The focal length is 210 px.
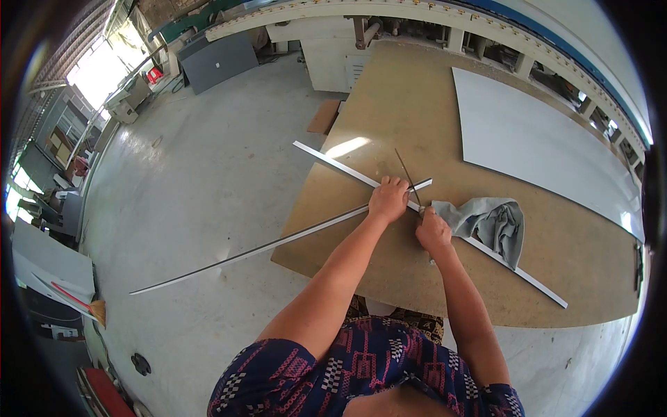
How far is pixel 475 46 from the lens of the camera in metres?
0.858

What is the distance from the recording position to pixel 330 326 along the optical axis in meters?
0.231

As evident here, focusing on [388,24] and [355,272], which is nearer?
[355,272]

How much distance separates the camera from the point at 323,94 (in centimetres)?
176.7

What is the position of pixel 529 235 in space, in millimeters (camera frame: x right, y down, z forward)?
(612, 117, 452)

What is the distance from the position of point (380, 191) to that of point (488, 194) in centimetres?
33.8

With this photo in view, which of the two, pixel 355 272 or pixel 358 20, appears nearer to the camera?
pixel 355 272

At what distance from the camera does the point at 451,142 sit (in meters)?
0.589

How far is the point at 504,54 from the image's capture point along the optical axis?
0.922 metres

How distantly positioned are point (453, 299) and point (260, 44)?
3581 millimetres

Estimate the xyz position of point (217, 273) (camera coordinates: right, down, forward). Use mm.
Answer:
(-722, 462, 1110)

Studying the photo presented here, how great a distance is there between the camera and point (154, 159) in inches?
77.45

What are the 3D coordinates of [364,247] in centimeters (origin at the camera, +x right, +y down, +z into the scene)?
(5.3, 8.7, 37.0)

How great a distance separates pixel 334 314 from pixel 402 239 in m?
0.293

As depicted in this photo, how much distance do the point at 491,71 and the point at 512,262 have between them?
1.068m

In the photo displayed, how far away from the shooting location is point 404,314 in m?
0.483

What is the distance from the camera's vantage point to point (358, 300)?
522 millimetres

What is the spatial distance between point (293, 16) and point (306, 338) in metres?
1.240

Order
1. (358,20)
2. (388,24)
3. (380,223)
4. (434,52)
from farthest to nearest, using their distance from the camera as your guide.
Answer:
(388,24) > (434,52) > (358,20) > (380,223)

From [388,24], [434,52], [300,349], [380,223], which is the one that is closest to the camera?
[300,349]

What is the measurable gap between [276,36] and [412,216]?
1.486 m

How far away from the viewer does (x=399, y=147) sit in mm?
612
